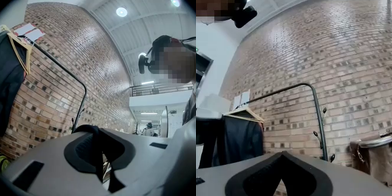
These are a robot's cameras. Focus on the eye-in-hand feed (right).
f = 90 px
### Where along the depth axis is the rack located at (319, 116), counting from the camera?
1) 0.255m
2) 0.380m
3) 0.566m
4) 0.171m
3) 0.566m

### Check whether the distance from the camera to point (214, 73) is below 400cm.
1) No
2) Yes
2) Yes

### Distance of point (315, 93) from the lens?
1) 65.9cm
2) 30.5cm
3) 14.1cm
1) 65.9cm

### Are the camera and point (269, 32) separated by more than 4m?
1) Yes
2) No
2) No

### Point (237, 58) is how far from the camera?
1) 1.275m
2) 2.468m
2) 2.468m

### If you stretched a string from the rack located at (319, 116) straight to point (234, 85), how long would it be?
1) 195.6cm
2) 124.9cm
1) 195.6cm

